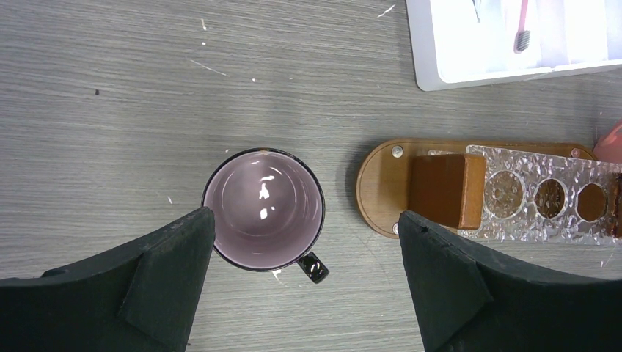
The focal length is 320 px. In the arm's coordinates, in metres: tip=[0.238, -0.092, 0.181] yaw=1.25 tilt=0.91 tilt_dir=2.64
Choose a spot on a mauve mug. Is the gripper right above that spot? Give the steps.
Mauve mug: at (262, 194)
Where the gripper would land: (271, 199)
Offset right in the picture: about -0.009 m
Offset up in the picture: about 0.004 m
Picture right, in the arm's axes = (cos(yaw), sin(yaw)) = (cos(1.25), sin(1.25)) = (0.315, 0.949)
Picture up, in the arm's axes = (-sin(yaw), cos(yaw)) = (-0.949, 0.315)
Move = offset right * picture right + offset up * picture up = -0.009 * (0.315, 0.949) + 0.004 * (-0.949, 0.315) = (-0.007, -0.007) m
Goal = tip + move = (0.238, -0.092) + (-0.007, -0.007) = (0.231, -0.099) m
Distance to move = sqrt((-0.007)^2 + (-0.007)^2) = 0.010 m
Lined up (within 0.02 m)? 0.010 < 0.02, so yes
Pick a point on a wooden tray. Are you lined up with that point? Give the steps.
Wooden tray: at (383, 179)
Where the gripper would land: (271, 199)
Offset right in the picture: about 0.108 m
Offset up in the picture: about 0.019 m
Picture right, in the arm's axes = (cos(yaw), sin(yaw)) = (cos(1.25), sin(1.25)) = (0.315, 0.949)
Picture up, in the arm's axes = (-sin(yaw), cos(yaw)) = (-0.949, 0.315)
Move = offset right * picture right + offset up * picture up = 0.108 * (0.315, 0.949) + 0.019 * (-0.949, 0.315) = (0.016, 0.108) m
Goal = tip + move = (0.238, -0.092) + (0.016, 0.108) = (0.254, 0.016) m
Distance to move = sqrt(0.016^2 + 0.108^2) = 0.109 m
Lined up (within 0.02 m)? 0.109 >= 0.02, so no
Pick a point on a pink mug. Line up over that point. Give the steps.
Pink mug: at (607, 149)
Where the gripper would land: (271, 199)
Offset right in the picture: about 0.400 m
Offset up in the picture: about 0.056 m
Picture right, in the arm's axes = (cos(yaw), sin(yaw)) = (cos(1.25), sin(1.25)) = (0.315, 0.949)
Picture up, in the arm's axes = (-sin(yaw), cos(yaw)) = (-0.949, 0.315)
Move = offset right * picture right + offset up * picture up = 0.400 * (0.315, 0.949) + 0.056 * (-0.949, 0.315) = (0.073, 0.397) m
Goal = tip + move = (0.238, -0.092) + (0.073, 0.397) = (0.311, 0.305) m
Distance to move = sqrt(0.073^2 + 0.397^2) = 0.404 m
Already lined up (within 0.02 m)? 0.404 >= 0.02, so no
